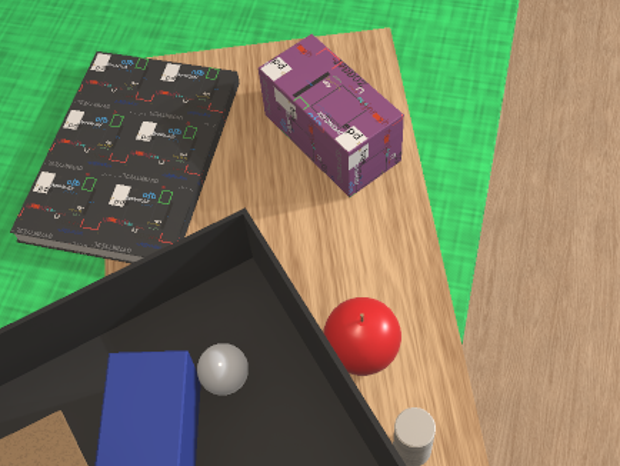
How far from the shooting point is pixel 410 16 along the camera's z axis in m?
0.91

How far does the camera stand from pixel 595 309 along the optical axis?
4.881 feet

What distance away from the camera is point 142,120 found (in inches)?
32.64

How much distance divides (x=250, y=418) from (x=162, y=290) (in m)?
0.13

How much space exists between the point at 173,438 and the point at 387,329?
0.581 feet

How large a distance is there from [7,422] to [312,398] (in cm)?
24.1

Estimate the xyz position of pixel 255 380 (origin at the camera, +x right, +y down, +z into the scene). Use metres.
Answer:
(-0.044, 0.118, 0.705)

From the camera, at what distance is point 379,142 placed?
75.6cm

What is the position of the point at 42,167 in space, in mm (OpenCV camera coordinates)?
(-247, -60, 807)

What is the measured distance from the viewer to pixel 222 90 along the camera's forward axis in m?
0.84

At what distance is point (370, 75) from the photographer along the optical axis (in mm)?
866

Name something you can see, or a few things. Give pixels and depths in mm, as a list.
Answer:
- ball (223, 369): 671 mm
- box (332, 115): 754 mm
- book (127, 159): 807 mm
- cylinder (415, 436): 627 mm

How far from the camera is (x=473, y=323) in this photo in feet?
4.88

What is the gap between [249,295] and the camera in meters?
0.74
